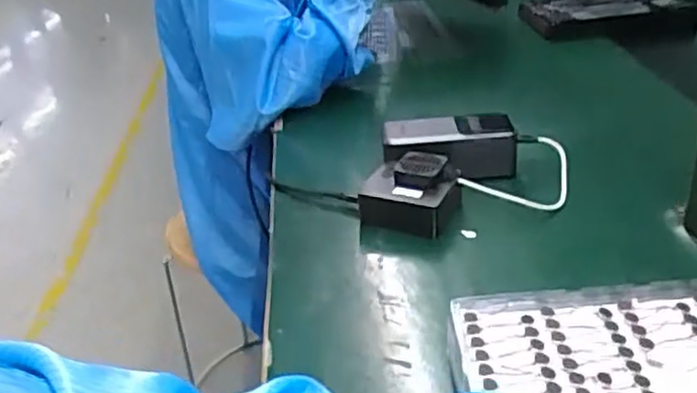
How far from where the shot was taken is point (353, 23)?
0.909 metres

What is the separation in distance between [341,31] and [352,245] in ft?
1.259

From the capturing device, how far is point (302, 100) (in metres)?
0.878

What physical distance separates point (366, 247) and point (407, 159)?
93mm

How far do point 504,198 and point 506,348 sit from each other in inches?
8.88

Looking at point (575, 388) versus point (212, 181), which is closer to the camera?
point (575, 388)

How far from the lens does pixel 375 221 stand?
2.049 ft

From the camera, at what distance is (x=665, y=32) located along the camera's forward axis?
110.5cm

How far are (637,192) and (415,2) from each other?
80.5cm

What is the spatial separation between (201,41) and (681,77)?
30.69 inches

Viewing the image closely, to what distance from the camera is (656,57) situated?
1.131m

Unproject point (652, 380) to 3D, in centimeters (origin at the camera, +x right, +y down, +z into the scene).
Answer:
(17.5, 10.6, 39.6)

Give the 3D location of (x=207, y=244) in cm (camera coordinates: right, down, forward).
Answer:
(-24.2, 8.2, 118.0)

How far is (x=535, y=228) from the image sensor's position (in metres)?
0.615

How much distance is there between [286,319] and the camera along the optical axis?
0.521 metres

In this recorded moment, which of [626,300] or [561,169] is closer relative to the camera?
[626,300]

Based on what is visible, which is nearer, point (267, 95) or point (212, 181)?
point (267, 95)

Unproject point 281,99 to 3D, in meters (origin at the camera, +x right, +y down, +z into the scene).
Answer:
(-0.084, -0.123, 0.868)

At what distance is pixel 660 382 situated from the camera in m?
0.394

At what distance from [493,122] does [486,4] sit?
21.92 inches

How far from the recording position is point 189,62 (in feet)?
3.286

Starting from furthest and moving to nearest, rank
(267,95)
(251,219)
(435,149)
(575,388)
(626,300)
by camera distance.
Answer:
1. (251,219)
2. (267,95)
3. (435,149)
4. (626,300)
5. (575,388)

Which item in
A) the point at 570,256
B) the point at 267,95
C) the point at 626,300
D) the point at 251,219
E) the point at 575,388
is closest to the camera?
the point at 575,388
